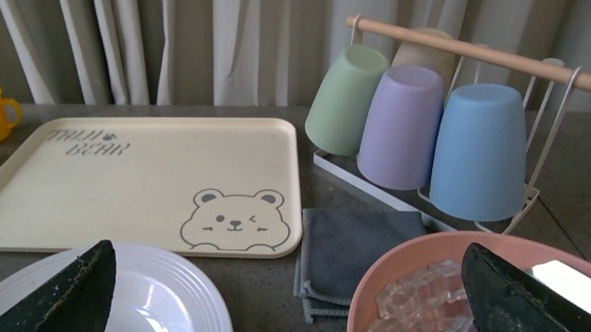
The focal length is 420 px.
> In this image, is the rack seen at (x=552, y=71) less than 20 in from the tips of the fingers? Write 1 for yes and 0 for no.
1
